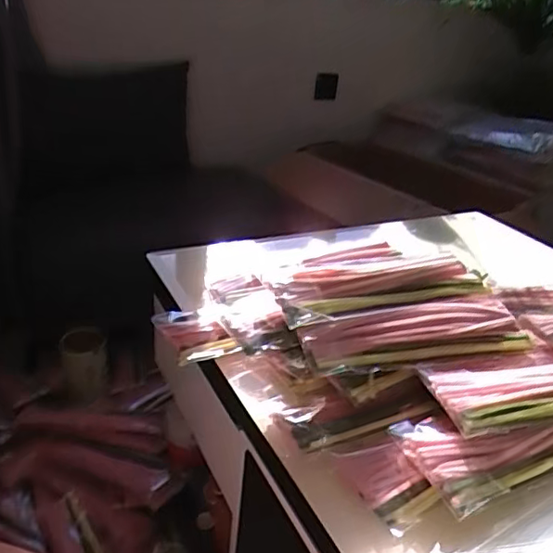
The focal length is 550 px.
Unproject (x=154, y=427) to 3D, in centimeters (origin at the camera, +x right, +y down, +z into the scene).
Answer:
(-23.9, 29.5, 107.7)

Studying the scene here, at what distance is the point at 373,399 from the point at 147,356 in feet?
2.760

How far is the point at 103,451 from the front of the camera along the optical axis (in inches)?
42.30

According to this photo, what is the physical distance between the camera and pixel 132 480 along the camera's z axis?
1.029 metres

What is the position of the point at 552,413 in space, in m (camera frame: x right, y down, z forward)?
(0.293, 0.145, 0.585)

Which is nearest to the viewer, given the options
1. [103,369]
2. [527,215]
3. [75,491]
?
[75,491]

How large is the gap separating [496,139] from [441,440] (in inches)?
59.80

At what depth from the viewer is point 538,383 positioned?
61.0 cm

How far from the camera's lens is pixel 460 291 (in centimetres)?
72.4

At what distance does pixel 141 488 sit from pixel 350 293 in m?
0.616

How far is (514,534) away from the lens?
476 mm

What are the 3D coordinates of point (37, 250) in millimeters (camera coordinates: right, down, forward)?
(-552, -61, 1273)

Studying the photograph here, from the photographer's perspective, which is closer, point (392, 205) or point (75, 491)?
point (75, 491)

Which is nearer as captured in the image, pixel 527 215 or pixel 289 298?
pixel 289 298

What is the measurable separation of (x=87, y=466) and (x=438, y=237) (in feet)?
2.728

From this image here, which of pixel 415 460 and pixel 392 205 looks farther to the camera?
pixel 392 205

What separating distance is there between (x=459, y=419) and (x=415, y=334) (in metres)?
0.121

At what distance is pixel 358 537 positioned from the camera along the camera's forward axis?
0.476m

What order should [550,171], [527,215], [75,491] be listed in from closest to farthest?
1. [75,491]
2. [527,215]
3. [550,171]

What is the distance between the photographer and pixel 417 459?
52.0cm

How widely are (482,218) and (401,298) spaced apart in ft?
2.439

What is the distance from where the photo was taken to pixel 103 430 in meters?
1.091

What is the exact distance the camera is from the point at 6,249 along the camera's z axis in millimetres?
1289
